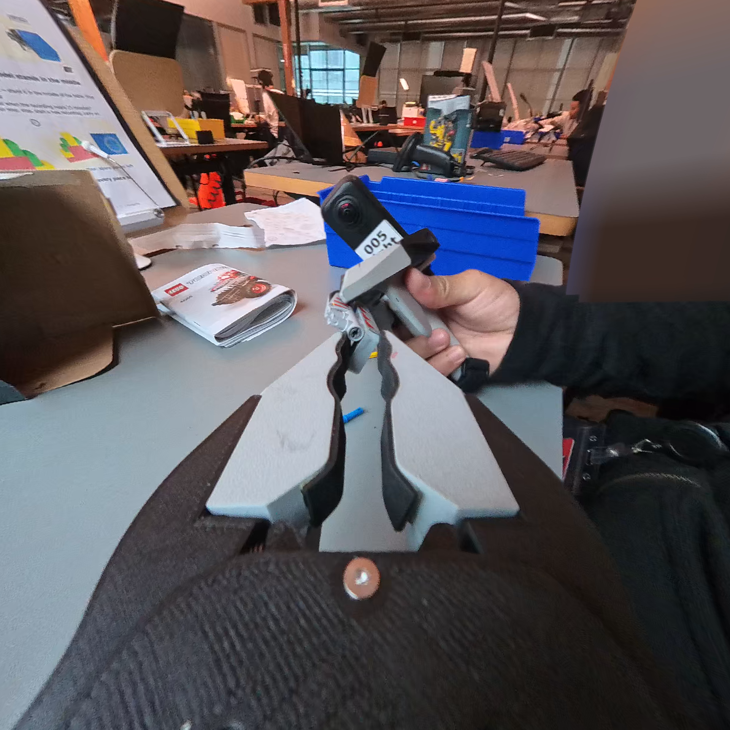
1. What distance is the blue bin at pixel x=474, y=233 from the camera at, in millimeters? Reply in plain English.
It's roughly 379 millimeters from the lens.
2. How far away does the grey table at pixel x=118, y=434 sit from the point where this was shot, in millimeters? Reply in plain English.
216 millimeters or so.
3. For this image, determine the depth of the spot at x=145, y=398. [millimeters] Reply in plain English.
244 millimeters from the camera.
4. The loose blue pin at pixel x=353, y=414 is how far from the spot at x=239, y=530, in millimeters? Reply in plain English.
About 175 millimeters.
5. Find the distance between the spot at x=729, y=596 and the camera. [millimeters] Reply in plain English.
It's 145 millimeters away.
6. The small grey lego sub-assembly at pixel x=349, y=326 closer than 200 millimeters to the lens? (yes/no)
Yes.
